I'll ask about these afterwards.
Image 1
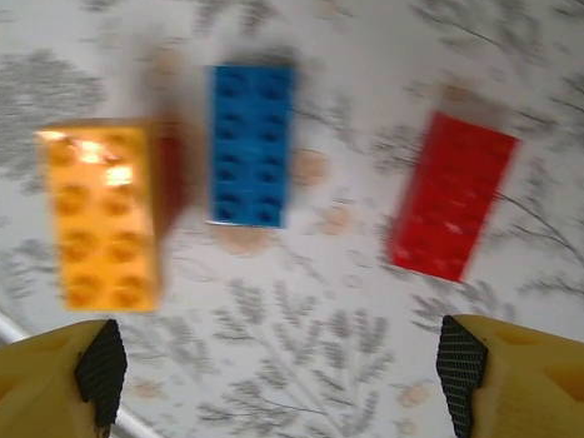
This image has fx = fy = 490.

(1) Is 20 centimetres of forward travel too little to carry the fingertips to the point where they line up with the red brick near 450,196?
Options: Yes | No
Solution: No
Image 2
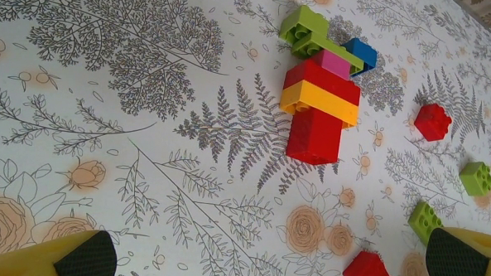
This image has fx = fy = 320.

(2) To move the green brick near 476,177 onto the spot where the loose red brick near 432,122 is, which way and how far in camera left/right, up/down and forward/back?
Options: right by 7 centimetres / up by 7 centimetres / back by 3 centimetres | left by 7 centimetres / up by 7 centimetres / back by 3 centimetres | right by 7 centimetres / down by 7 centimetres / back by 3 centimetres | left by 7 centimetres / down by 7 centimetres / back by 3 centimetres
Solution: left by 7 centimetres / up by 7 centimetres / back by 3 centimetres
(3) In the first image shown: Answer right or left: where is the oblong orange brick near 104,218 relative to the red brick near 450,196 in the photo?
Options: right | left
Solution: left
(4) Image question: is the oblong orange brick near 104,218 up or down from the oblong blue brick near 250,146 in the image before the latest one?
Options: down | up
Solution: down
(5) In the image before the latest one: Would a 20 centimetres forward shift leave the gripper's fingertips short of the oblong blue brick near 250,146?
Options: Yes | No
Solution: No
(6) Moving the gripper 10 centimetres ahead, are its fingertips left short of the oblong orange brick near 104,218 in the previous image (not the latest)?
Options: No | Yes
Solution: No
